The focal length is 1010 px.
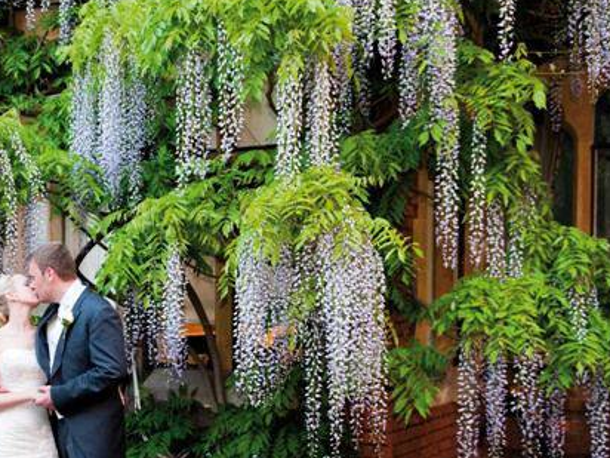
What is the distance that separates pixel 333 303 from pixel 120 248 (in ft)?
4.68

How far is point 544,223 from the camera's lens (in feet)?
19.0

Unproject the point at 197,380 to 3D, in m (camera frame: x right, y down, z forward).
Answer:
(-0.78, 1.10, 7.26)

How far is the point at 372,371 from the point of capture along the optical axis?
5.19 metres

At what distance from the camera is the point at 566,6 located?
6526mm

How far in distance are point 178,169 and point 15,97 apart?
270 centimetres

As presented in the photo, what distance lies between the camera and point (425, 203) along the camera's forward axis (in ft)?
23.9

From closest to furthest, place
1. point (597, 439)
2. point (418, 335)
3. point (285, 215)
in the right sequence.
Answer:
1. point (285, 215)
2. point (597, 439)
3. point (418, 335)

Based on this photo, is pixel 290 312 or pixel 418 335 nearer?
pixel 290 312

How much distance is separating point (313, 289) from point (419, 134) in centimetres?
115

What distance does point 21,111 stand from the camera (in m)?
7.81

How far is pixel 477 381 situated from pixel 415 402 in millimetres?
414

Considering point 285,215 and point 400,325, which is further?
point 400,325

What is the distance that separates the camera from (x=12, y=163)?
257 inches

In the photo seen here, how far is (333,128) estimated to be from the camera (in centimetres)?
575

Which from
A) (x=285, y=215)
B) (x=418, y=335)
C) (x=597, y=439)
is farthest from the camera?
(x=418, y=335)

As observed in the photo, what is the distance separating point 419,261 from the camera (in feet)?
23.2

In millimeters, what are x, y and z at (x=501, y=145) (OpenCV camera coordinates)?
(1051, -441, 5664)

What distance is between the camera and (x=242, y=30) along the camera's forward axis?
508cm

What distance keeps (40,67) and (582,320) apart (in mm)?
4608

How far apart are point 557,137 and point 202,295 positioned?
2767mm

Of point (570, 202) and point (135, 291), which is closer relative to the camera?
point (135, 291)

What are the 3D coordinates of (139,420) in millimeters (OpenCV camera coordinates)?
(-1126, 1306, 6782)
